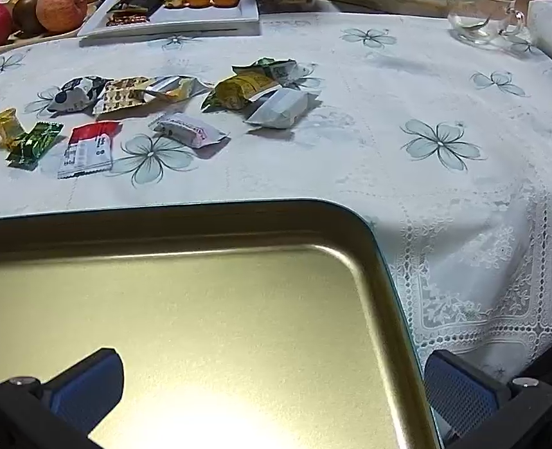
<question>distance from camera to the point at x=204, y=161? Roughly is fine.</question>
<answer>0.38 m</answer>
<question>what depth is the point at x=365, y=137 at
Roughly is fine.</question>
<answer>0.40 m</answer>
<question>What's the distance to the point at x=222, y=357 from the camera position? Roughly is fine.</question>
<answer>0.24 m</answer>
